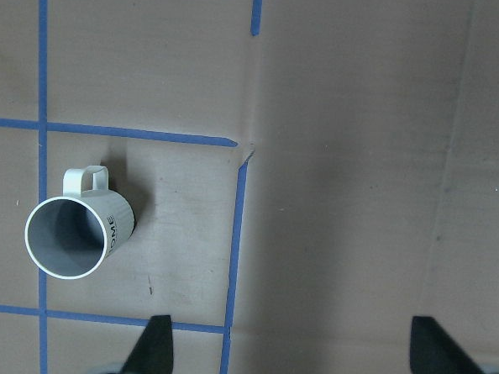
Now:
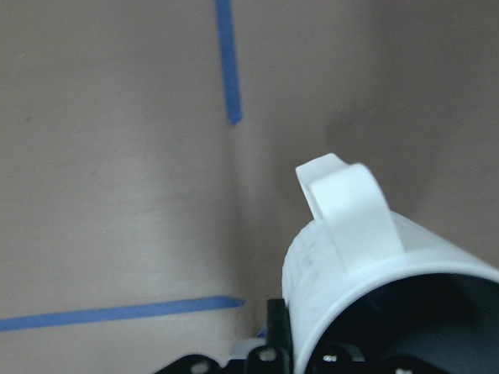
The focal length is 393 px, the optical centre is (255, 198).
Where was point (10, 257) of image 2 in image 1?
[85, 85]
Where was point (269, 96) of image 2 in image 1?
[268, 20]
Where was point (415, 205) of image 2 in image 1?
[338, 105]
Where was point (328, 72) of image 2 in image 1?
[304, 14]
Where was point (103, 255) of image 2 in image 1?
[146, 96]
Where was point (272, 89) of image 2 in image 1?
[271, 17]
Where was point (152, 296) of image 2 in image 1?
[170, 129]
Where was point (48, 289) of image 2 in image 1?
[104, 111]
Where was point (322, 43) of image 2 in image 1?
out of view
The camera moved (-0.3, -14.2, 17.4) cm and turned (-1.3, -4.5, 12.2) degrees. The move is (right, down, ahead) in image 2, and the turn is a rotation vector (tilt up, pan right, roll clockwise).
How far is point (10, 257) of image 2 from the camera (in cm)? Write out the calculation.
In image 1: (85, 85)
Lens distortion: small
With the camera's turn undone = (85, 85) rotated by (1.3, 4.5, -12.2) degrees = (99, 114)
Disparity in y = 114 − 257 = -143 px
Pixels from centre = 114 − 198 = -84 px
Depth = (focal length × move down − pixels from centre × move ahead) / disparity = (393 × (-14.2) − (-84) × 17.4) / (-143) = (-5580.6 − (-1461.6)) / (-143) = -4119 / (-143) = 28.8 cm
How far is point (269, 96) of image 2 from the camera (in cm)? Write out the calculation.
In image 1: (268, 20)
Lens distortion: small
With the camera's turn undone = (268, 20) rotated by (1.3, 4.5, -12.2) degrees = (260, 7)
Disparity in y = 7 − 96 = -89 px
Pixels from centre = 7 − 198 = -191 px
Depth = (focal length × move down − pixels from centre × move ahead) / disparity = (393 × (-14.2) − (-191) × 17.4) / (-89) = (-5580.6 − (-3323.4)) / (-89) = -2257.2 / (-89) = 25.4 cm
